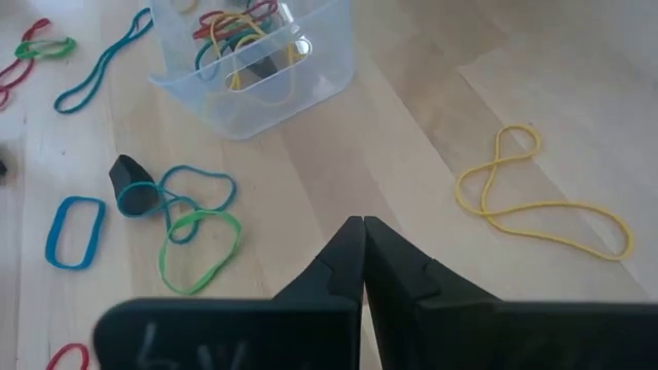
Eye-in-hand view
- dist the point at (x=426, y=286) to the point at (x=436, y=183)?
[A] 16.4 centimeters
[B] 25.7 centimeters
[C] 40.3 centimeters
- A
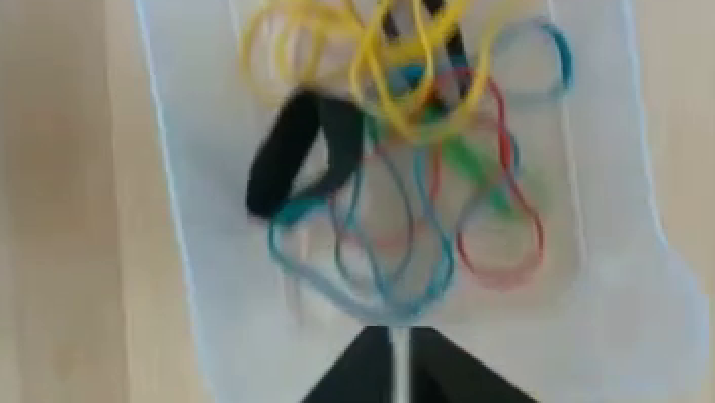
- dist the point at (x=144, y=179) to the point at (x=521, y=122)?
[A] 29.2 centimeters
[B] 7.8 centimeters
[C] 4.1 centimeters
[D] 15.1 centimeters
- D
